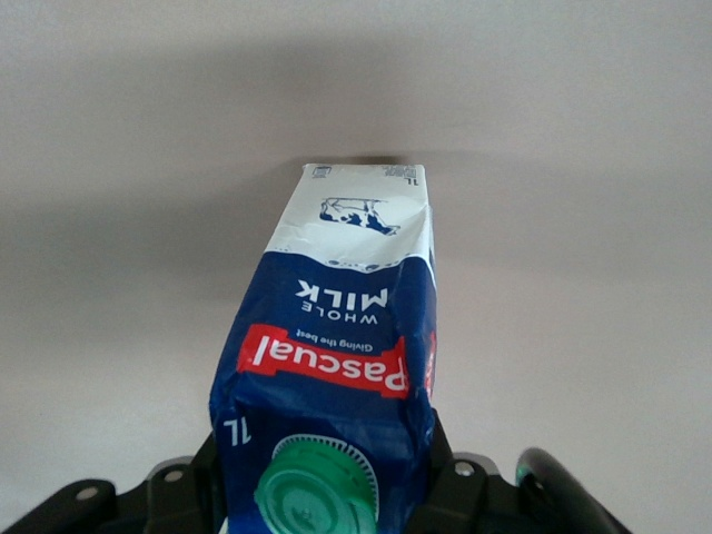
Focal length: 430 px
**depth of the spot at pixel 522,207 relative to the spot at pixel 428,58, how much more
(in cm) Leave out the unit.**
5.0

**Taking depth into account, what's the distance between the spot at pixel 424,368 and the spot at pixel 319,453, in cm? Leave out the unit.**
3.9

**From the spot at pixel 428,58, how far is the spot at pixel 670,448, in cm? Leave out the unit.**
47.1

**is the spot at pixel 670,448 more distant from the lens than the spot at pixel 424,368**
yes

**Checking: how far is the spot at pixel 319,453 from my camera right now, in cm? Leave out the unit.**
11.1

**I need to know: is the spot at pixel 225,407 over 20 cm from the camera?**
no

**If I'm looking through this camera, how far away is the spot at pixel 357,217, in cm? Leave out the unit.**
20.8

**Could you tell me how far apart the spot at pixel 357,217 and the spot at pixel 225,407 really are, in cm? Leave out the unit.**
11.5

